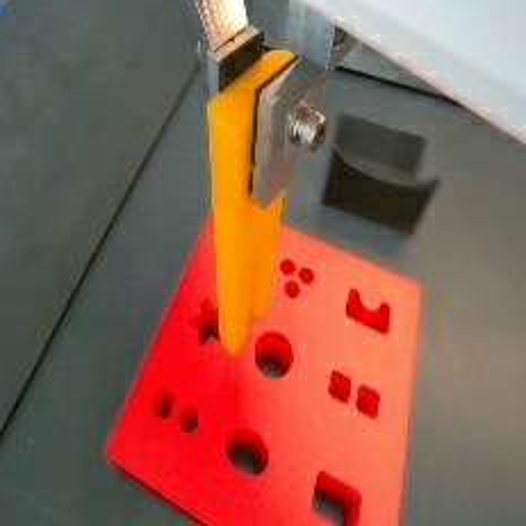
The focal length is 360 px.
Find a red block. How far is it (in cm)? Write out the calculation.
Pixel: (308, 424)
Opposite edges: (143, 365), (410, 392)
Span in the image = √((410 - 143)² + (392 - 365)²) = 268 px
True span ≈ 24.2 cm
Distance = focal length · true span / span in the image = 360 · 24.2 / 268 = 32.5 cm
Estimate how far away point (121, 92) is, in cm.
48.7
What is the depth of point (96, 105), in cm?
45.9
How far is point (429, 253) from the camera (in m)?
0.44
